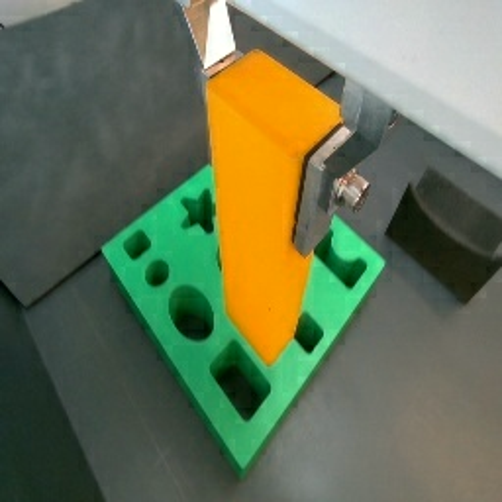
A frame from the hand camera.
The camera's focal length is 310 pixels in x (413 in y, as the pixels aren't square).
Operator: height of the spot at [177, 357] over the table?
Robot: Its height is 4.9 cm.
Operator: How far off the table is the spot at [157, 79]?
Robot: Its height is 9.1 cm.
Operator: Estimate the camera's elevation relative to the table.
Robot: It's 32.1 cm up.
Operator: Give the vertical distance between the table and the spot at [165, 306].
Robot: It's 4.9 cm up.
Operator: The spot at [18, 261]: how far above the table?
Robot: Its height is 3.5 cm.
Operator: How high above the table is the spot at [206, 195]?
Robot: Its height is 4.3 cm.
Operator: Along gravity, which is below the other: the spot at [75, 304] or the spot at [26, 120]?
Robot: The spot at [75, 304] is lower.
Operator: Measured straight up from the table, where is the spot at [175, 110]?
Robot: Its height is 6.1 cm.
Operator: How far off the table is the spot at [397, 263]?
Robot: Its height is 0.0 cm.
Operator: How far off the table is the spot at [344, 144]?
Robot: Its height is 25.6 cm.
